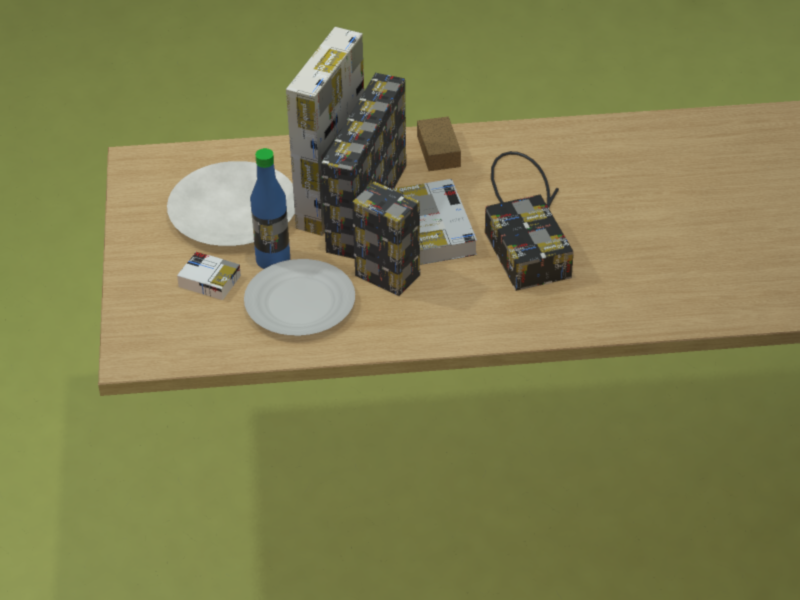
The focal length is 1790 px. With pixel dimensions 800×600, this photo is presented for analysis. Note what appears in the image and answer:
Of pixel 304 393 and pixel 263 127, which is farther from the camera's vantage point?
pixel 263 127

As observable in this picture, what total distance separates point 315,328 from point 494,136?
0.61 meters

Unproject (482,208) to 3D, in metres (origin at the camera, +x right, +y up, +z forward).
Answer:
(0.146, 0.162, 3.167)

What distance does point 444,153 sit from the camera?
322.1 centimetres

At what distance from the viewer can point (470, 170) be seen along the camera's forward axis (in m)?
3.24

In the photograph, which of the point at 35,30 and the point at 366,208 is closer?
the point at 366,208

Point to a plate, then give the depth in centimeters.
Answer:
(299, 297), 300.1 centimeters

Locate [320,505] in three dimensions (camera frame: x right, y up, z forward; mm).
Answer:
(-163, -421, 3666)

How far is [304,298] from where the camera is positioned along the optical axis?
3.00 metres

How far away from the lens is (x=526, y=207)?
3.07 meters

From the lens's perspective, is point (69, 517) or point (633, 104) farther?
point (633, 104)

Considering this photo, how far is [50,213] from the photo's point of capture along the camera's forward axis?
4345mm

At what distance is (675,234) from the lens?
122.44 inches

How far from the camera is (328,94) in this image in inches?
116.75

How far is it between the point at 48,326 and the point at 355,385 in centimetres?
72.6

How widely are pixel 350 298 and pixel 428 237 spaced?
0.19m

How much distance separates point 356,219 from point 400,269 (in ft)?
0.36

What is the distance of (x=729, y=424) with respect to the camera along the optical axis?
381.4 cm
